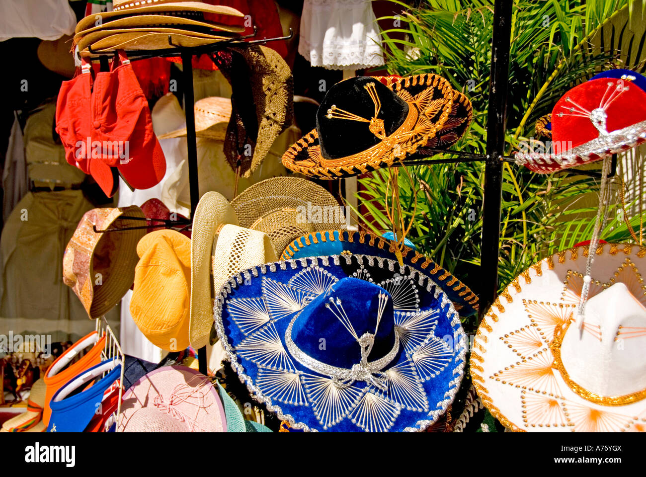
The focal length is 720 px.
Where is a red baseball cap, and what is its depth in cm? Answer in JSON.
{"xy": [123, 129], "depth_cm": 156.3}
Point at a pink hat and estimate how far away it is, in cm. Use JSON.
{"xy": [172, 403], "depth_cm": 167.2}
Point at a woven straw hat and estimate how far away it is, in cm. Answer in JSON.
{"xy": [139, 40], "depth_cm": 155.7}
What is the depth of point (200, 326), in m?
1.561
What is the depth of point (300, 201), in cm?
189.0
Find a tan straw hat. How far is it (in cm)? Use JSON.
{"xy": [201, 261], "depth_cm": 155.1}
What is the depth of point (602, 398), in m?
1.191
